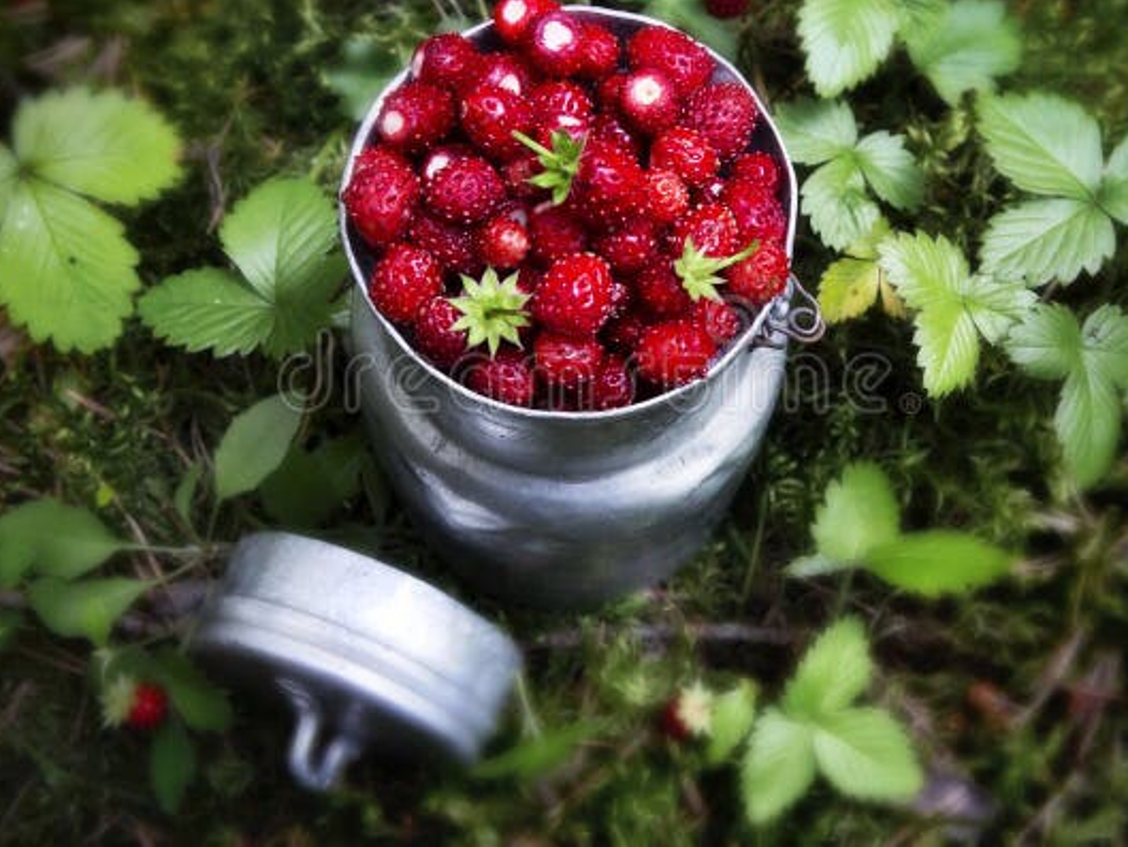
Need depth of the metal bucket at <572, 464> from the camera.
376 millimetres
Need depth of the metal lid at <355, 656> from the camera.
378 millimetres
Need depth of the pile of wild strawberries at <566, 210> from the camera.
353 millimetres
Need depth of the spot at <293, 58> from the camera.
502 millimetres
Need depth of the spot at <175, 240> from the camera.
493 millimetres
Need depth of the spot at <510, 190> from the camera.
358 millimetres
